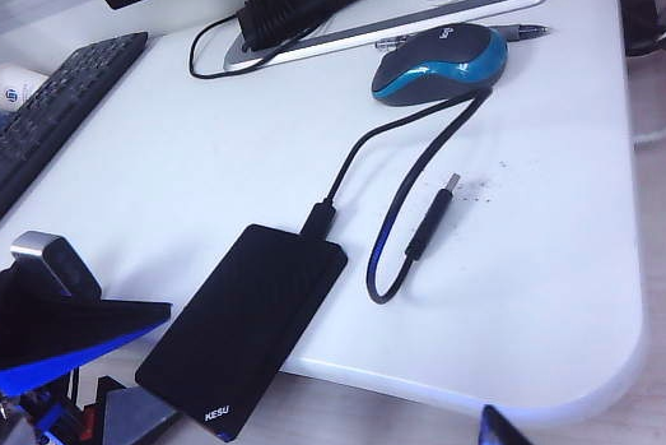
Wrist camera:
1. Is the portable hard drive within 40 cm of the gripper's fingertips, taking the shortest straight path?
yes
2. gripper too close to the mouse. which way should it move sideways, left or right?
left
3. If someone slid the mouse over to the portable hard drive, would it travel up or down in the frame?
down
4. Would the gripper's fingertips pass the mouse on a forward move of 20 cm?
no
